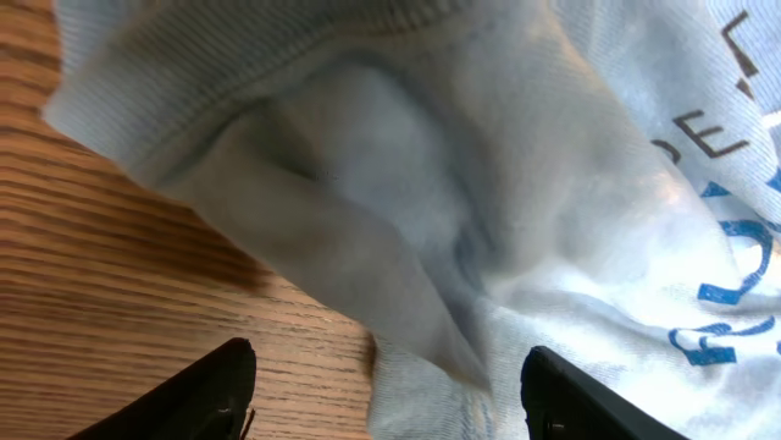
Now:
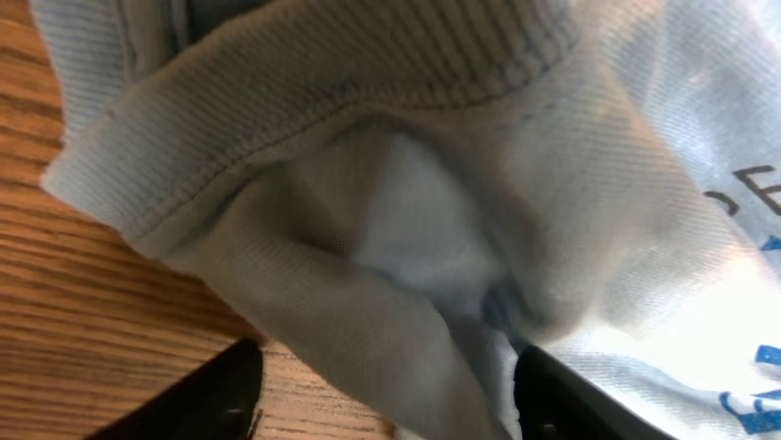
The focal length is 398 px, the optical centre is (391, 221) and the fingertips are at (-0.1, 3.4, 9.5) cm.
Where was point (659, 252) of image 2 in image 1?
[601, 181]
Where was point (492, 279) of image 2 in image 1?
[461, 218]
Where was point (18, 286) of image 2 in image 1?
[14, 230]
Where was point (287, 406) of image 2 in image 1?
[273, 348]
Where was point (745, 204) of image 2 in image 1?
[684, 151]
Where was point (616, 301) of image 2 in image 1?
[570, 234]
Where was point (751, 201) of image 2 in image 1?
[689, 146]
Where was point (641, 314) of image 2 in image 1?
[592, 248]
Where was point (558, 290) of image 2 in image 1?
[514, 215]
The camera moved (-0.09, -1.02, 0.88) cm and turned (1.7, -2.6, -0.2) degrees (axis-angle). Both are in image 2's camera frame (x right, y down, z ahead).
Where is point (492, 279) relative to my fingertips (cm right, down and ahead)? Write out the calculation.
Match in image 1: (461, 218)
Lens distortion: small
Without the rotation = (461, 218) rotated by (-1.7, 2.6, 0.2) degrees = (480, 230)
Parallax in y = 230 - 279 = -49 px
Pixels from centre = 230 - 221 = 9 px
Depth = (focal length * move down - pixels from centre * move ahead) / parallax = (398 * (-1.02) - 9 * 0.88) / (-49) = (-405.96 - 7.92) / (-49) = -413.88 / (-49) = 8.4 cm
Right of the camera = (x - centre x) * depth / focal length = (492 - 391) * 8.4 / 398 = 2.1 cm
Down from the camera = (y - centre y) * depth / focal length = (279 - 221) * 8.4 / 398 = 1.2 cm
Offset = (right, down, depth) - fingertips = (2.1, 1.2, 8.4) - (-0.1, 3.4, 9.5) = (2.2, -2.2, -1.1) cm
If I closed now, would that point be between the fingertips? no
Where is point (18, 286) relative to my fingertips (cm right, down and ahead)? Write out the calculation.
Match in image 1: (14, 230)
Lens distortion: small
Without the rotation = (14, 230) rotated by (-1.7, 2.6, 0.2) degrees = (46, 240)
Parallax in y = 240 - 286 = -46 px
Pixels from centre = 240 - 221 = 19 px
Depth = (focal length * move down - pixels from centre * move ahead) / parallax = (398 * (-1.02) - 19 * 0.88) / (-46) = (-405.96 - 16.72) / (-46) = -422.68 / (-46) = 9.2 cm
Right of the camera = (x - centre x) * depth / focal length = (18 - 391) * 9.2 / 398 = -8.6 cm
Down from the camera = (y - centre y) * depth / focal length = (286 - 221) * 9.2 / 398 = 1.5 cm
Offset = (right, down, depth) - fingertips = (-8.6, 1.5, 9.2) - (-0.1, 3.4, 9.5) = (-8.5, -1.9, -0.3) cm
If I closed now, would that point be between the fingertips? no
